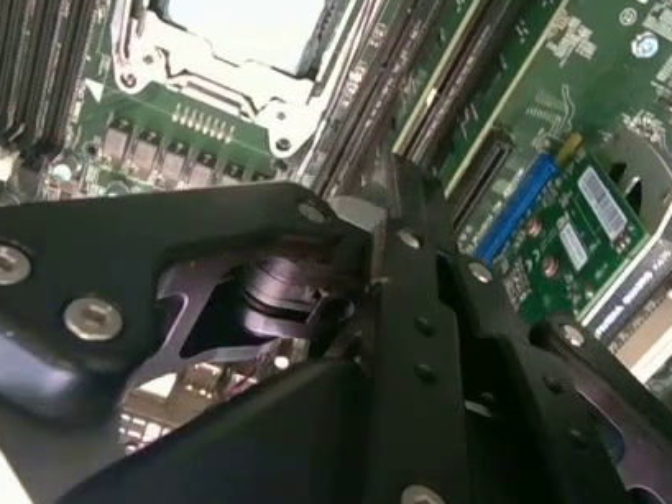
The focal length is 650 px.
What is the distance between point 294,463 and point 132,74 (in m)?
0.178

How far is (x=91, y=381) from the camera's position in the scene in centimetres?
7.1

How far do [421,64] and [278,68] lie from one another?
0.152 feet

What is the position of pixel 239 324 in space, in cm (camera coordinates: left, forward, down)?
(1.6, 11.2, 1.2)

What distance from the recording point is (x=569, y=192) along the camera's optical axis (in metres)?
0.204

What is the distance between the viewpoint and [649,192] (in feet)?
0.560

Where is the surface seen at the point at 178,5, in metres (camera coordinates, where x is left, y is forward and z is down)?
(0.048, 0.198, -0.076)

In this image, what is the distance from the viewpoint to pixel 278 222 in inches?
4.43

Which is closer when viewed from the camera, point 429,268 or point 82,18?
point 429,268

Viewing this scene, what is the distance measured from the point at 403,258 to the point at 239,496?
61 millimetres

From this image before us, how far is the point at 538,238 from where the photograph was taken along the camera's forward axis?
0.213 m

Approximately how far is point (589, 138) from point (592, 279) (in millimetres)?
68

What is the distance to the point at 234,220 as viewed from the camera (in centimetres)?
10.5

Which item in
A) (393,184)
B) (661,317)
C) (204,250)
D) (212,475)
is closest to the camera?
(212,475)

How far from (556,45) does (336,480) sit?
17.7cm

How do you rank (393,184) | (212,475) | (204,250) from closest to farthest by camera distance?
(212,475) → (204,250) → (393,184)

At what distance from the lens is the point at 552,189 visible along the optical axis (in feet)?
0.707

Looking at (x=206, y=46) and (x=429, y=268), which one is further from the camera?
(x=206, y=46)

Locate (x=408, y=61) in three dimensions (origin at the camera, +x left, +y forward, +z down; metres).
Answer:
(-0.024, 0.209, -0.062)

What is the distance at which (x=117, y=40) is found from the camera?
0.209 meters

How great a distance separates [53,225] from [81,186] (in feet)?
0.557

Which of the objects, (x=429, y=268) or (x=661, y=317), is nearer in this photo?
(x=429, y=268)

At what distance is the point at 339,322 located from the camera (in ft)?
0.393
